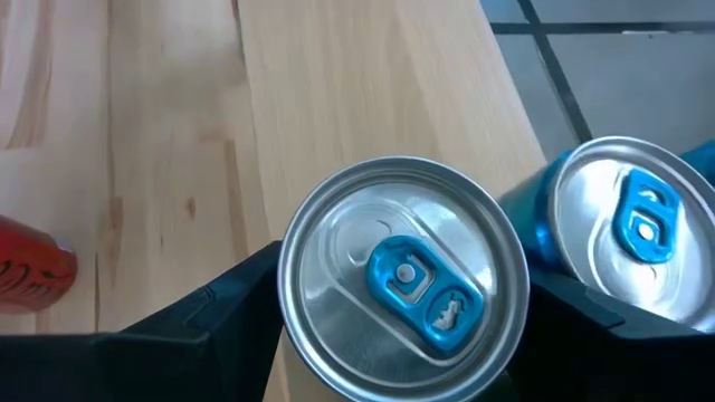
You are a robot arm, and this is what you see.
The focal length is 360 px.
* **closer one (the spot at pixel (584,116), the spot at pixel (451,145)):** the spot at pixel (451,145)
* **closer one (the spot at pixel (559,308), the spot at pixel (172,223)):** the spot at pixel (559,308)
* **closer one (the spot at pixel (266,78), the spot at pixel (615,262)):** the spot at pixel (615,262)
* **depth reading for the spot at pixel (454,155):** 24.4 cm
